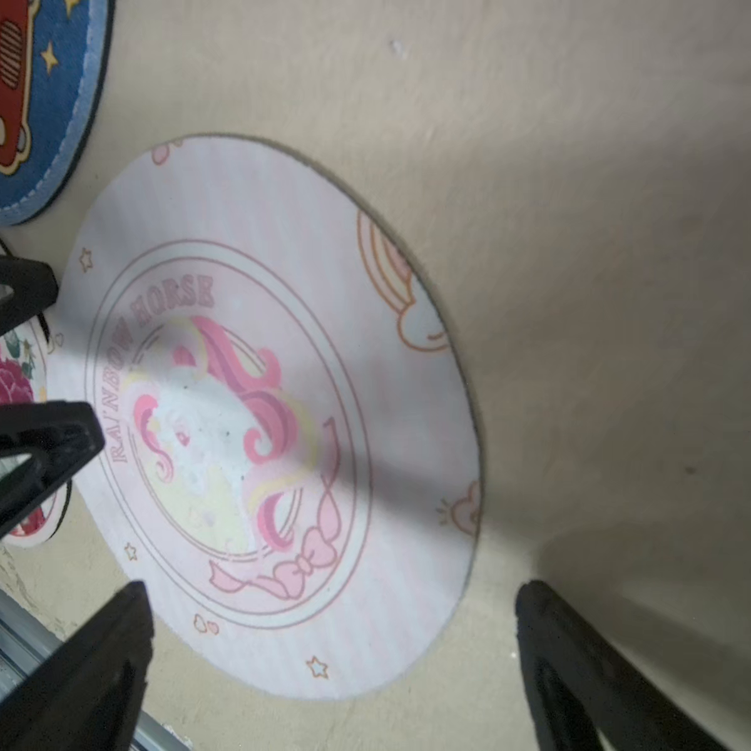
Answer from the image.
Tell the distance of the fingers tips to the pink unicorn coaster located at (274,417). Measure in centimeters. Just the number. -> 5.5
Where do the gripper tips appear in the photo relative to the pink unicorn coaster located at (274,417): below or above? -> below
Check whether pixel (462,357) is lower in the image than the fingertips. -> no
